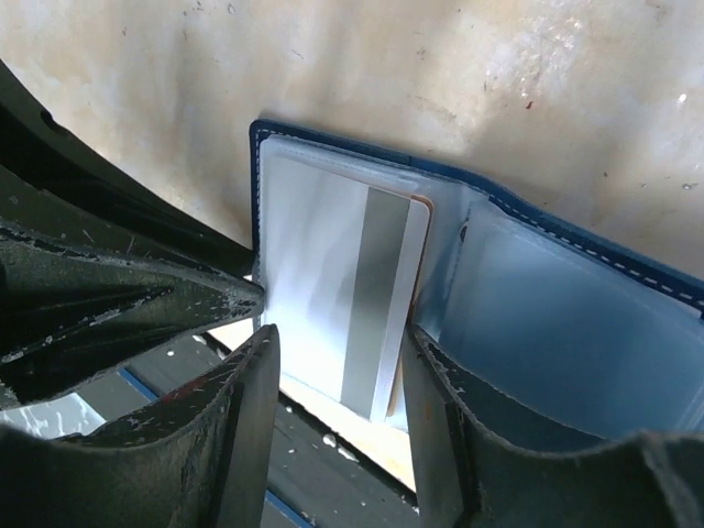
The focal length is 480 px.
The surface at (135, 163) and the surface at (243, 230) sit about 5.9 centimeters from each other.
Between the surface at (135, 163) and the surface at (650, 276), the one more in the foreground is the surface at (650, 276).
From where the picture was taken, the surface at (287, 425) is about 21.5 centimeters away.
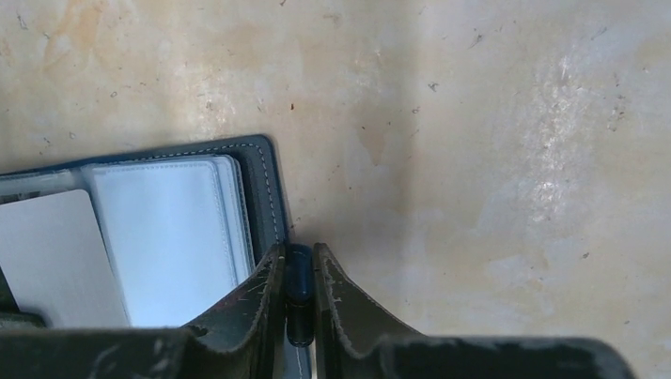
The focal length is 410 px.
The surface at (487, 20) and the surface at (211, 31) sit about 8.8 centimeters from each other.
Between the surface at (123, 274) and the surface at (211, 31), the one more in the foreground is the surface at (211, 31).
From where the picture was taken, the surface at (419, 129) is about 13.2 centimeters away.
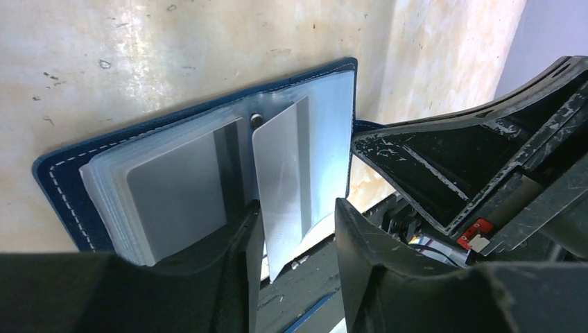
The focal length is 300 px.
The surface at (135, 251) and the surface at (310, 189) sit about 10.2 centimeters from each other.
Between the surface at (134, 139) and the surface at (369, 51), the one more in the foreground is the surface at (134, 139).
From where the picture was taken, the surface at (111, 146) is about 9.8 centimeters away.
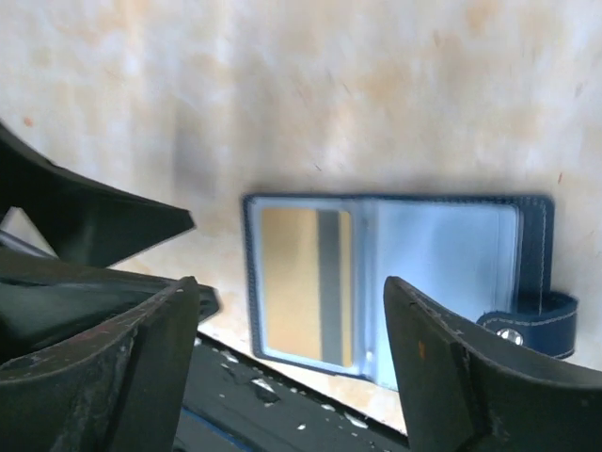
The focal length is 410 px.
The surface at (254, 381) and the surface at (509, 201) sit about 19.1 centimeters from each other.
Between the surface at (368, 237) and the surface at (254, 381), the one more in the foreground is the surface at (368, 237).
From where the picture was taken, the surface at (187, 165) is about 26.7 centimeters away.
